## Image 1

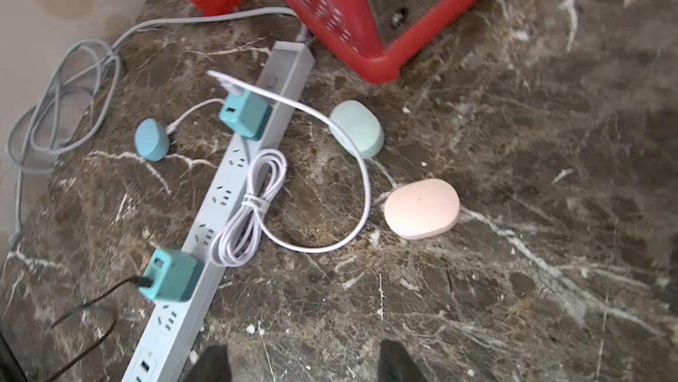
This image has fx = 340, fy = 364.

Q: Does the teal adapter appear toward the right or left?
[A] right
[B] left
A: B
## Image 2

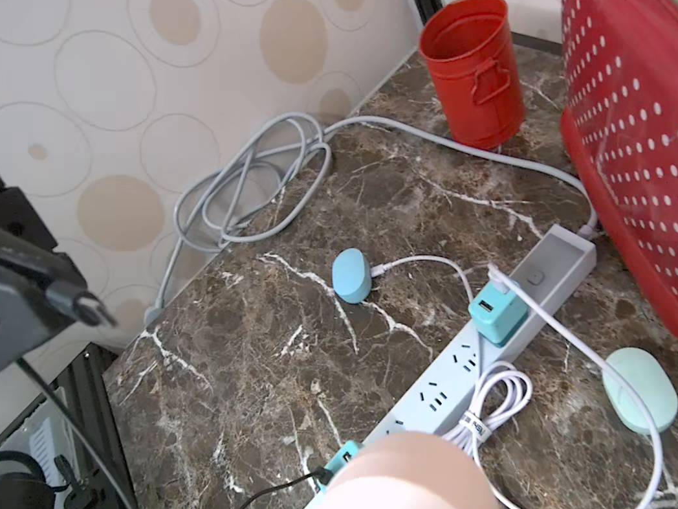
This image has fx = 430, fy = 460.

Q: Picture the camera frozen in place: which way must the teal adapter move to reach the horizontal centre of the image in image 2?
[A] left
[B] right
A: A
